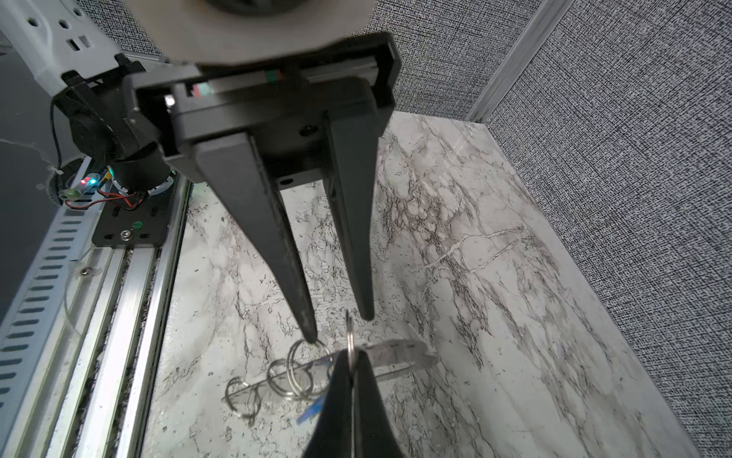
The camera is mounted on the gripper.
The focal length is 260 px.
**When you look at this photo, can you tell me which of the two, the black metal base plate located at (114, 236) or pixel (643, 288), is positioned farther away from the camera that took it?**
Pixel (643, 288).

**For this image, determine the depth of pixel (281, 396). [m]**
0.269 m.

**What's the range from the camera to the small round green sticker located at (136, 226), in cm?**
32.1 cm.

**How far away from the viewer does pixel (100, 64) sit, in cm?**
24.1 cm.

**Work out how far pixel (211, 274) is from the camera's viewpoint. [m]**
0.323 m.

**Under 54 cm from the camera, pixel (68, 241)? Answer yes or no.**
Yes.

